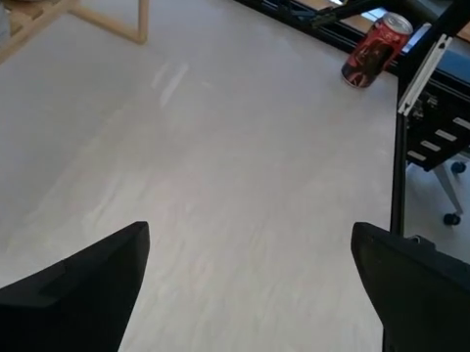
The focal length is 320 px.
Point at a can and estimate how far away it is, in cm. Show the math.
Pixel: (379, 48)
Opposite edges: (362, 40), (391, 61)
Apparent size = √((391 - 362)² + (61 - 40)²) = 36 px
Physical size ≈ 6.3 cm
Distance = focal length × physical size / apparent size = 320 × 6.3 / 36 = 56.0 cm
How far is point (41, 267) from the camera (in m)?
0.329
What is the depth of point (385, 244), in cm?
8.7
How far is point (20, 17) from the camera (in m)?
0.263
